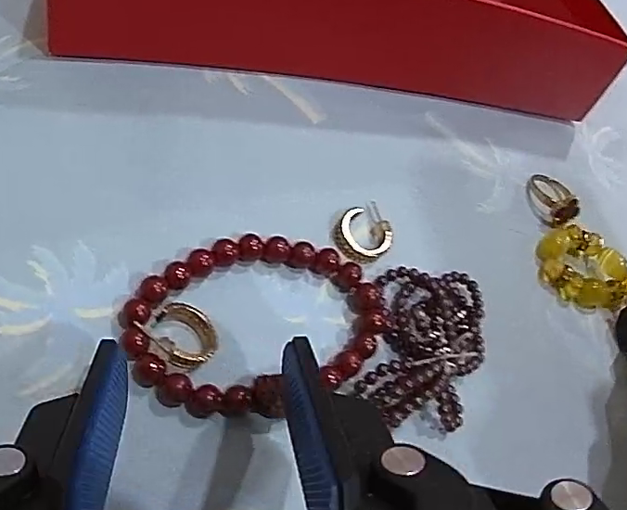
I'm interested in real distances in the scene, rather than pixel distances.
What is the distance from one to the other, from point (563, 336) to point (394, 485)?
0.13 meters

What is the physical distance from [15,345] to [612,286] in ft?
0.66

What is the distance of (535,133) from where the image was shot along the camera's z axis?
0.24 meters

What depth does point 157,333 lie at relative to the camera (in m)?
0.14

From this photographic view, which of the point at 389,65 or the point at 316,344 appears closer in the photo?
the point at 316,344

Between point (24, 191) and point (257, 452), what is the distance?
9.6 cm

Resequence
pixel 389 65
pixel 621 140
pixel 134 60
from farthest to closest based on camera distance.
1. pixel 621 140
2. pixel 389 65
3. pixel 134 60

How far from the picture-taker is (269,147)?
0.18 metres

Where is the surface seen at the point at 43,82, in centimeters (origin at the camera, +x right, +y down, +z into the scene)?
(-8.8, -5.7, 16.7)

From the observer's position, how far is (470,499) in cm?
7.5

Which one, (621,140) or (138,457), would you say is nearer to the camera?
(138,457)

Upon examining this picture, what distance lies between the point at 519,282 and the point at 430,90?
0.276 ft

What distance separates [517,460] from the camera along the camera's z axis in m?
0.16

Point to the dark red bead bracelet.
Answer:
(253,322)

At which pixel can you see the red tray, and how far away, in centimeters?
(323, 39), 18.9 centimeters

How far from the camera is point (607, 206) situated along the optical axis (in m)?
0.23

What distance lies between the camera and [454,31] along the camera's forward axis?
194mm

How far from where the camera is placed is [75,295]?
138 mm

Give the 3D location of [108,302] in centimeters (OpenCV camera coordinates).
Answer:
(-5.2, 1.3, 14.0)

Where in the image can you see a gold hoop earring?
(185, 336)
